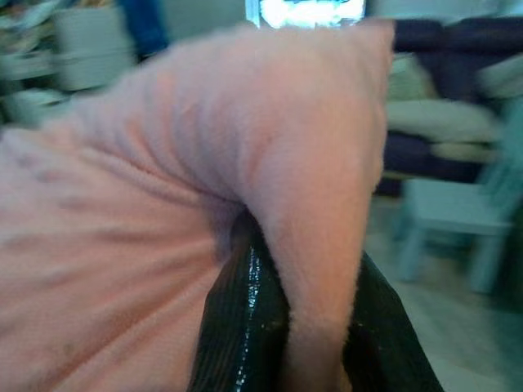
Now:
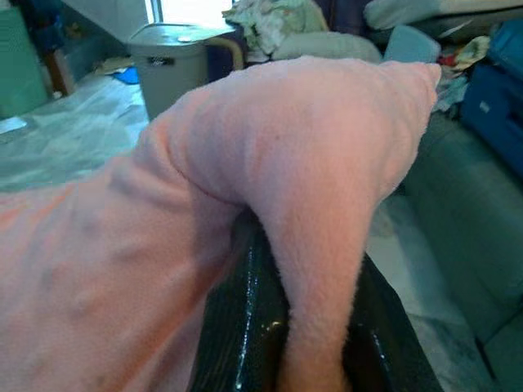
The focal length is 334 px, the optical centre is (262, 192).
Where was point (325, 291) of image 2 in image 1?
moved
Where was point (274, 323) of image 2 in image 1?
on the gripper
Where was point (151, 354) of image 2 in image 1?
moved
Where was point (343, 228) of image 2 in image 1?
moved
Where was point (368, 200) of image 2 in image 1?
moved
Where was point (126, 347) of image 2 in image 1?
moved
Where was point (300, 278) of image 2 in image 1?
moved
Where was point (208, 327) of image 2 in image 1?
on the gripper
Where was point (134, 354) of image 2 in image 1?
moved
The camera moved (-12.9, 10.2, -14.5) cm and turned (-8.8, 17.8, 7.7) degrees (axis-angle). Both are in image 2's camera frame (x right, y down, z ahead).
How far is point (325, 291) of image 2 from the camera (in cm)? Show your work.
Match in image 1: it moved, so can't triangulate
Depth by eye ~ 6.0 cm
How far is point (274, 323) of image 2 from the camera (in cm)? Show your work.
Match in image 1: it moves with the camera, so can't triangulate
Depth by eye ~ 5.7 cm
